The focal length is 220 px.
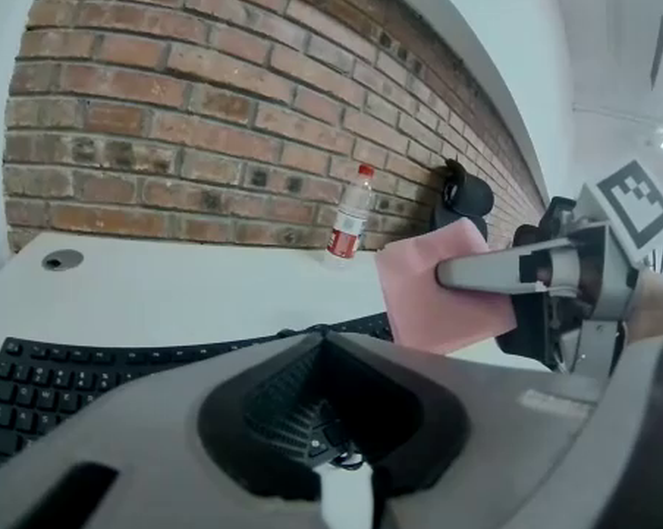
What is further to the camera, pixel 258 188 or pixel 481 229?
pixel 481 229

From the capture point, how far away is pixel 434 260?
18.5cm

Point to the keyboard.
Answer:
(65,372)

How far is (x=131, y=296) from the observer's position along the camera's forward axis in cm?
22.4

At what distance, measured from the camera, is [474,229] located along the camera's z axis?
176 mm

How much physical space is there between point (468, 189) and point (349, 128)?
1.447 feet

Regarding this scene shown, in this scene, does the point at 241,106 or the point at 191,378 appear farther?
the point at 241,106

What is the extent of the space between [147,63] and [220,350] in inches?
17.21

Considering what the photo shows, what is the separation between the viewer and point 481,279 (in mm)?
148

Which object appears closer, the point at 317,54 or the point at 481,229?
the point at 317,54

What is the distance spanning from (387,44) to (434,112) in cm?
26.6

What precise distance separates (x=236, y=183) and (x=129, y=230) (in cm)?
22.3

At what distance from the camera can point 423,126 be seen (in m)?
0.562

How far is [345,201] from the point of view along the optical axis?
1.404 ft

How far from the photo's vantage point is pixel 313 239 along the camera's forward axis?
54.1cm

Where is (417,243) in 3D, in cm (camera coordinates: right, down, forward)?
(7.7, -1.7, 19.4)

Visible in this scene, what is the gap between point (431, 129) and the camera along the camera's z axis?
588 mm

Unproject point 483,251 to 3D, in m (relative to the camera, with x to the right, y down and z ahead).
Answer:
(0.129, -0.008, 0.171)
